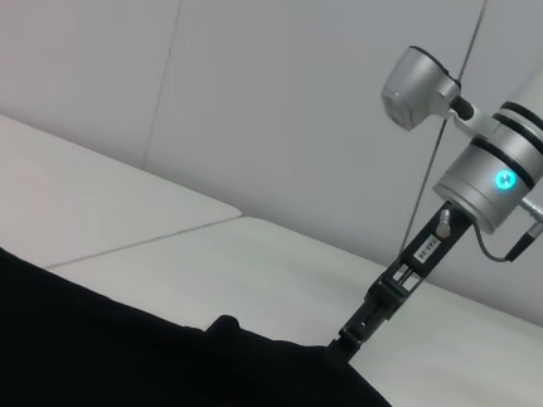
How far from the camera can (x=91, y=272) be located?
2.135ft

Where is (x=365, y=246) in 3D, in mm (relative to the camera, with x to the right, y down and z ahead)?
(118, 54, 957)

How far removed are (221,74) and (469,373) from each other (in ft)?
1.72

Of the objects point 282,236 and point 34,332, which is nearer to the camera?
point 34,332

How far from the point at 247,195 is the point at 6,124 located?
0.36 m

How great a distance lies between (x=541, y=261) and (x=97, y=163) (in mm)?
571

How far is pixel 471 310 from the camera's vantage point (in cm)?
84.8

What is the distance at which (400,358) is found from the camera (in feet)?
2.14

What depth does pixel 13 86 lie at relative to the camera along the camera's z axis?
112.3 cm

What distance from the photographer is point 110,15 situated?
105.5 centimetres

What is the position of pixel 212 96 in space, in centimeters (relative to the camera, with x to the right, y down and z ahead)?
(-7.8, -14.2, 101.7)

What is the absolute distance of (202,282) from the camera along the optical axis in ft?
2.30

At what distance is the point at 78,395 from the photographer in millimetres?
456

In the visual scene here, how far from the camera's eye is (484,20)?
0.88 metres

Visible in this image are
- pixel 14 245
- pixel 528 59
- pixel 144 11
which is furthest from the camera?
pixel 144 11

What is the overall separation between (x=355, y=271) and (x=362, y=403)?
34.6cm

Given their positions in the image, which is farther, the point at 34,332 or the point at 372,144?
the point at 372,144

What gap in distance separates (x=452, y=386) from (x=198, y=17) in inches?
23.65

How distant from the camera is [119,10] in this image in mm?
1049

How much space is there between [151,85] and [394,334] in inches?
20.59

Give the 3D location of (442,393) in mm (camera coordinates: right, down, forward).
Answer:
(136, 151, 606)

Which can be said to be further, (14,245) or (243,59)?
(243,59)

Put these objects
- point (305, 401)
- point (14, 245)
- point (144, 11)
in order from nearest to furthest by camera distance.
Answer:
1. point (305, 401)
2. point (14, 245)
3. point (144, 11)
